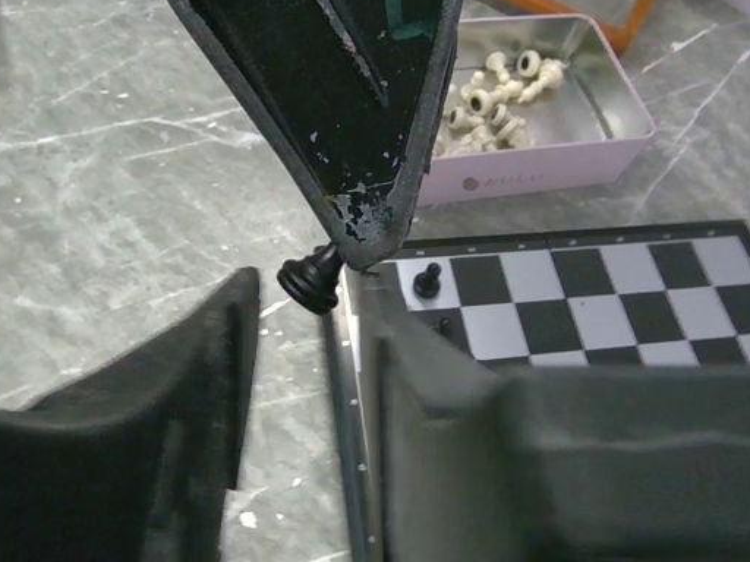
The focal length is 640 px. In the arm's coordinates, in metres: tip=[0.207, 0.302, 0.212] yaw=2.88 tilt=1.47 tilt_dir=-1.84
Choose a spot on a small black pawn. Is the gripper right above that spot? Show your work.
Small black pawn: at (427, 284)
Where the gripper would land: (283, 475)
Offset right in the image ≈ 0.075 m
Offset up in the image ≈ 0.099 m
Image right, in the arm's axes = (cos(yaw), sin(yaw)) = (cos(2.88), sin(2.88)) = (-0.966, 0.259)
Image up, in the arm's axes = (-sin(yaw), cos(yaw)) = (-0.259, -0.966)
Move = offset right × image right + offset up × image up = 0.075 × (-0.966, 0.259) + 0.099 × (-0.259, -0.966) = (-0.098, -0.076) m
New position = tip + move = (0.207, 0.302) + (-0.098, -0.076) = (0.109, 0.226) m
Distance to move = √((-0.098)² + (-0.076)²) = 0.124 m
Lined up (within 0.02 m)? 0.124 ≥ 0.02, so no
